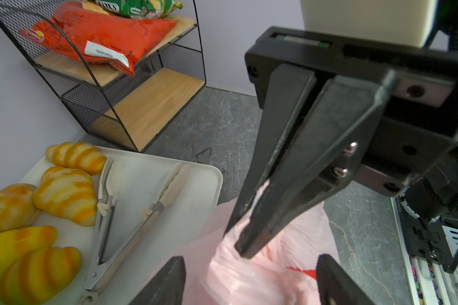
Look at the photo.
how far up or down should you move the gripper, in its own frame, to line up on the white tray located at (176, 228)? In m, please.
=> Down 0.171 meters.
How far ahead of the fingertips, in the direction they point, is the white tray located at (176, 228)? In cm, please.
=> 19.3 centimeters.
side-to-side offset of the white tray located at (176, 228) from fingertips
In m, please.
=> Left 0.123 meters.
